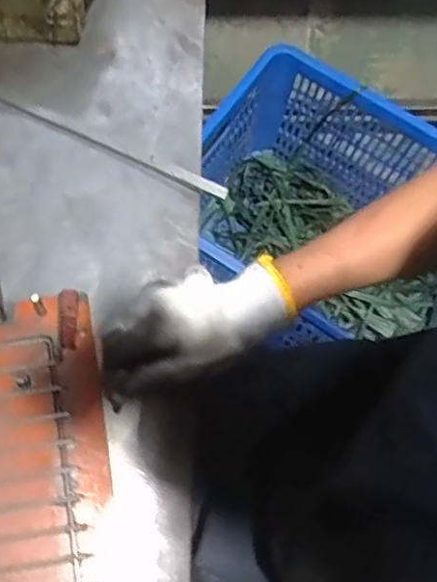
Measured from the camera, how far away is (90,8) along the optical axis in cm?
54.8

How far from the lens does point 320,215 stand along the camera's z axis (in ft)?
4.01

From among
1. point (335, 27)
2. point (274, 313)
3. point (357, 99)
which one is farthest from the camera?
point (335, 27)

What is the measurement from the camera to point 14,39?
0.53m

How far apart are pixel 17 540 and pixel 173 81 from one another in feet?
1.32

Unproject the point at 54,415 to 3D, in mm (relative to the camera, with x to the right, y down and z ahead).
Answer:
(-122, 93, 420)

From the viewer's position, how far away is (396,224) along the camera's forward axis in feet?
1.41

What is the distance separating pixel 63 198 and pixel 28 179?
3.4cm

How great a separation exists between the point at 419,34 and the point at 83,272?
47.30 inches

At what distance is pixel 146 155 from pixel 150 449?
24.6 centimetres

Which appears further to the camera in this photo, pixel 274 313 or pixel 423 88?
pixel 423 88

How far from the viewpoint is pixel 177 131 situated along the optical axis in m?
0.52

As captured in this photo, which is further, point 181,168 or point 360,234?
point 181,168

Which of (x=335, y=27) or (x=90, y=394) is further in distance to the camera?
(x=335, y=27)

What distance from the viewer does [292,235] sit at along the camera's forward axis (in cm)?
119.8

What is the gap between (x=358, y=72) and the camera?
1474 mm

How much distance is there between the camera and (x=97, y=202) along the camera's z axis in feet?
1.62

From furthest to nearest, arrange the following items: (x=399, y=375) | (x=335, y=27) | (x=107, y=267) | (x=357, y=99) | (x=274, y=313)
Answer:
(x=335, y=27) → (x=357, y=99) → (x=107, y=267) → (x=274, y=313) → (x=399, y=375)

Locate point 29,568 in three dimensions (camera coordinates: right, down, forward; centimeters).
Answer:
(-13.0, 19.2, 38.2)

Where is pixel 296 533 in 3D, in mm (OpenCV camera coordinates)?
(58, 183, 439)

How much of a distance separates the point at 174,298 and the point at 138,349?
43 mm

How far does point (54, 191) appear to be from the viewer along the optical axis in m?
0.49
